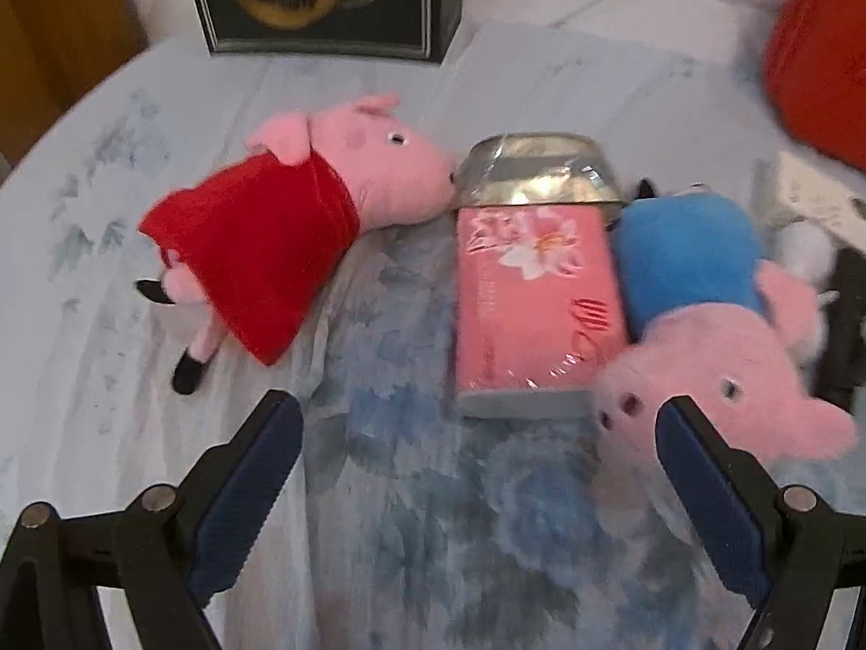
From the image, the width of the pink tissue pack is estimated at 3.3 inches.
Out of the red-dressed pig plush at (x=288, y=237) and the blue-shirted pig plush at (x=706, y=331), closest to the camera is the blue-shirted pig plush.
The floral tablecloth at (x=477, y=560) sits 8.5 inches from the camera.
The scene depth at the worktop is 9.7 inches.
